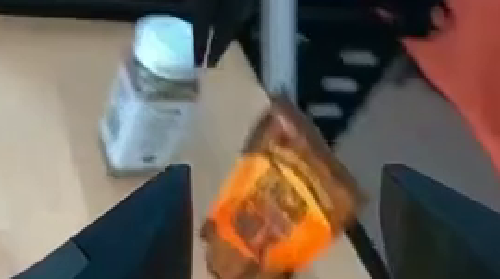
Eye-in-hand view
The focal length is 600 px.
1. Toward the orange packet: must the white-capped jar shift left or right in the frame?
right
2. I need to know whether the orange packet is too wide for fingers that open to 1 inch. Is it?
yep
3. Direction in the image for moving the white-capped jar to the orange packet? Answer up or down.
down
